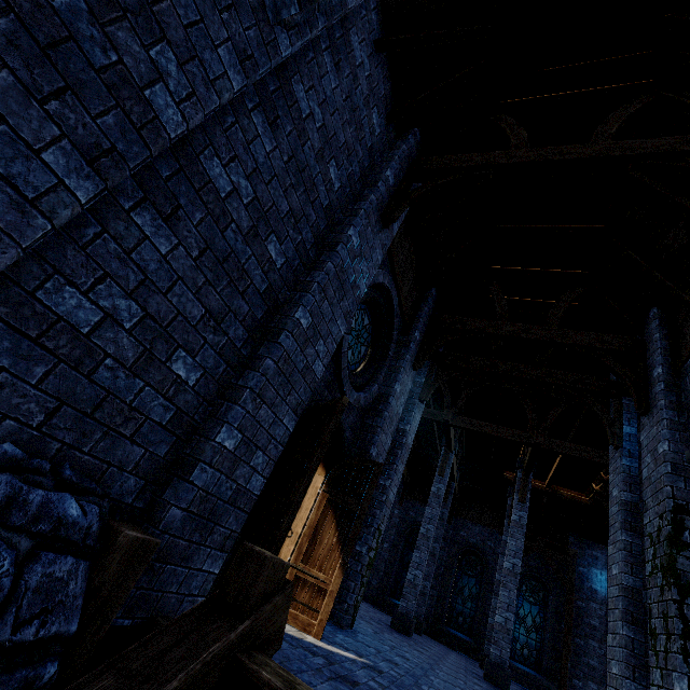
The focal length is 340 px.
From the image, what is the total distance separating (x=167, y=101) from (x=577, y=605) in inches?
927

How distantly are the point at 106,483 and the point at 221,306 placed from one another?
5.32ft

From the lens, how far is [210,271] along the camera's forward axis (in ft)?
9.84

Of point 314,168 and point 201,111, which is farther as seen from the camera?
point 314,168

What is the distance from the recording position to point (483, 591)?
57.8ft

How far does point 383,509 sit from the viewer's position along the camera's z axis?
26.1ft

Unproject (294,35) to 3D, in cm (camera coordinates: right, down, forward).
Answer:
(-44, -273, 304)

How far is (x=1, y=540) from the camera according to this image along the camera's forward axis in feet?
5.63

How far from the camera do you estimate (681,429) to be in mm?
5492

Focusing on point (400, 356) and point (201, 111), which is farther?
point (400, 356)

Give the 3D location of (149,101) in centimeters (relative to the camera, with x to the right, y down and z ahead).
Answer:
(-117, -145, 206)

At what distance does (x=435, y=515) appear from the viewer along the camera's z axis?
13.6m

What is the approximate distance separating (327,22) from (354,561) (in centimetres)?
879

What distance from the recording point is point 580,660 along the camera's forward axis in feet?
50.7

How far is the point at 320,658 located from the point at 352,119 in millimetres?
6792

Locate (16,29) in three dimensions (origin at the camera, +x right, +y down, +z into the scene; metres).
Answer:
(-1.45, -1.39, 1.52)

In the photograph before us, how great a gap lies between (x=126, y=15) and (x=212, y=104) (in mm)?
616

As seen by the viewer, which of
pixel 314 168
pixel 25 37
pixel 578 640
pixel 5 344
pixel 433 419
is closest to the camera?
pixel 25 37

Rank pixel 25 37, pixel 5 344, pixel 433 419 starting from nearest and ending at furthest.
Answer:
pixel 25 37
pixel 5 344
pixel 433 419

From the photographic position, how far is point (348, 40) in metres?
4.27

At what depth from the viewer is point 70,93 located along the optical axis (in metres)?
1.73

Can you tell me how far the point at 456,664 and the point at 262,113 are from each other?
1486 cm

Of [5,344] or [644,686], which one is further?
[644,686]
